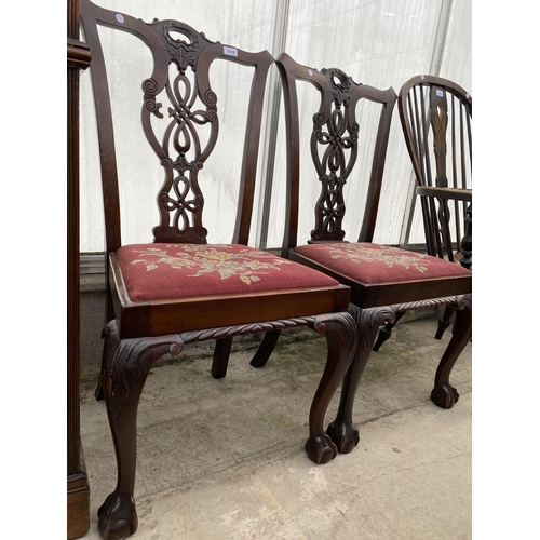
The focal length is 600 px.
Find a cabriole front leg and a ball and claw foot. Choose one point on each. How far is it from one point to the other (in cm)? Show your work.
Cabriole front leg: pixel (329, 380), depth ≈ 136.7 cm
Ball and claw foot: pixel (343, 435), depth ≈ 143.9 cm
Gap in the image plane ≈ 15.1 cm
Depth gap = 143.9 - 136.7 = 7.2 cm
Distance = √(gap in the image plane² + depth gap²) = √(15.1² + 7.2²) = 16.7 cm
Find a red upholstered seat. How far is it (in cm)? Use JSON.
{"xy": [210, 271], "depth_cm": 121.7}
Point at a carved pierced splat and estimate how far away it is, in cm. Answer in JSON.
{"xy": [179, 131], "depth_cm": 147.7}
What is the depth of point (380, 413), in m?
1.642
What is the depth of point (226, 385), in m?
1.704
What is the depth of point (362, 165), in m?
2.149
